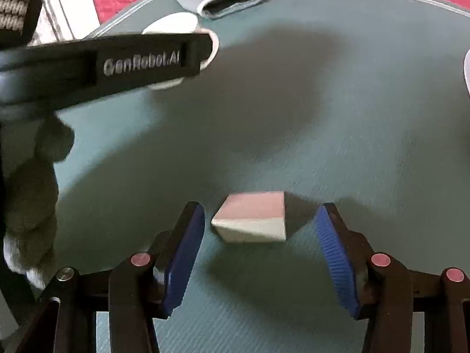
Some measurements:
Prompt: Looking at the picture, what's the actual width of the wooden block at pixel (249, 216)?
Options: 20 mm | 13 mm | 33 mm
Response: 33 mm

